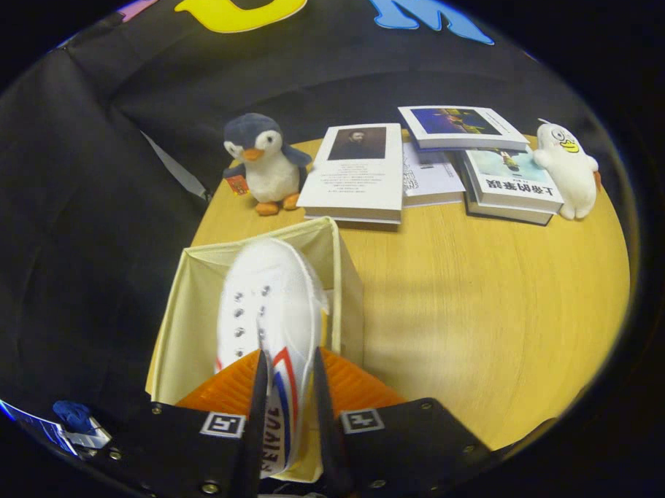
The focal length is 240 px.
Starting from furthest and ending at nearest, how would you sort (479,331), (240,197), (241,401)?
(240,197)
(479,331)
(241,401)

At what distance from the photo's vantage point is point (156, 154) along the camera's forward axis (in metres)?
0.682

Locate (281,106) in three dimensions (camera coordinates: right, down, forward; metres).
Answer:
(-0.126, -0.495, 0.586)

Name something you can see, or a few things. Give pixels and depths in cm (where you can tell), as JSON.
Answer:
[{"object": "open cream fabric storage box", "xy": [179, 332], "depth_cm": 22.3}, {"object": "white plush duck", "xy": [569, 167]}, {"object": "plush penguin", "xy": [263, 164], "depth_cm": 40.0}, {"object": "round wooden table", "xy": [470, 310], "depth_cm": 28.9}, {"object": "white canvas shoe", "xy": [269, 310]}]

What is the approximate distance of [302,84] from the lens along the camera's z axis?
1.684 ft

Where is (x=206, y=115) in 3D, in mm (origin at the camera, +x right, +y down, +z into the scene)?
(-387, -524, 597)

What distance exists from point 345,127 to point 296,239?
42.3 cm

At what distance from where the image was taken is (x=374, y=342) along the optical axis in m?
0.310

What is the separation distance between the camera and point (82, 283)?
420mm

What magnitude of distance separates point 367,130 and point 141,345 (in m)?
1.054

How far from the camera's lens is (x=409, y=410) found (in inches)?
2.58

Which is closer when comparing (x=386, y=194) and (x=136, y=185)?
(x=386, y=194)

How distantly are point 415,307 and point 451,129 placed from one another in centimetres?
36.0

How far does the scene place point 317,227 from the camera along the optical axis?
22.3 centimetres

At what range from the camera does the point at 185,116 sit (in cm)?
58.3

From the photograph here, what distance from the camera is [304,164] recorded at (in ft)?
1.369

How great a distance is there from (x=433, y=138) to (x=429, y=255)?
22.7 centimetres

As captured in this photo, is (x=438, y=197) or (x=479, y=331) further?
(x=438, y=197)
